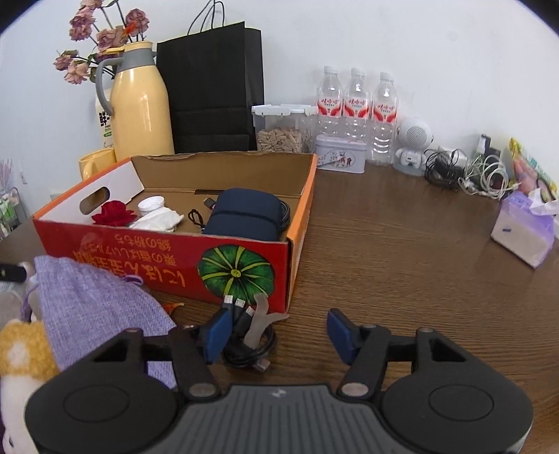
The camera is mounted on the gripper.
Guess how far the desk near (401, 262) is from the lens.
~10.2 inches

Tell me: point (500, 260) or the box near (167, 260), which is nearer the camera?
the box near (167, 260)

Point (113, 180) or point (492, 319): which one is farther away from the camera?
point (113, 180)

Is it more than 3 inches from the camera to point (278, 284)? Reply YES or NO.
YES

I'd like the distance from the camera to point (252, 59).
~17.7 inches

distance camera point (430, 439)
~1.4 inches

